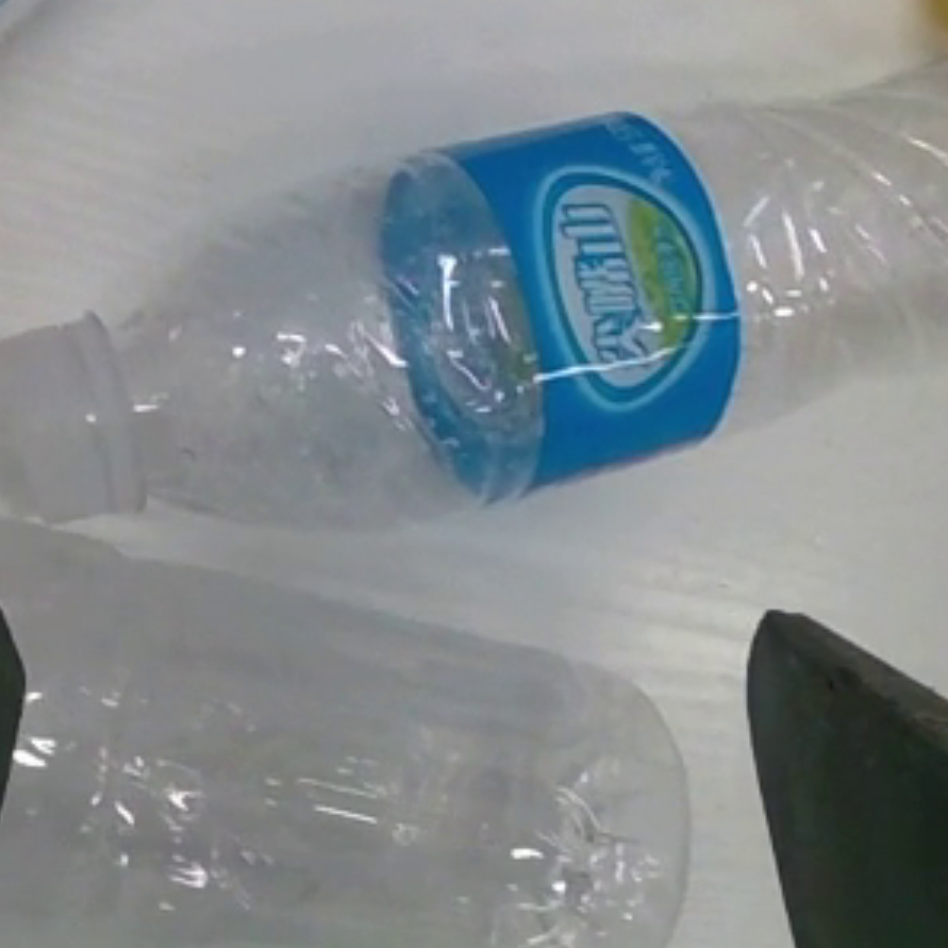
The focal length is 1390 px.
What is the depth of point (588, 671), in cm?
29.0
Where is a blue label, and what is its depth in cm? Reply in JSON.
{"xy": [595, 193], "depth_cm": 22.7}
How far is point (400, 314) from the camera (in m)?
0.23
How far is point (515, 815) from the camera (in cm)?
28.3
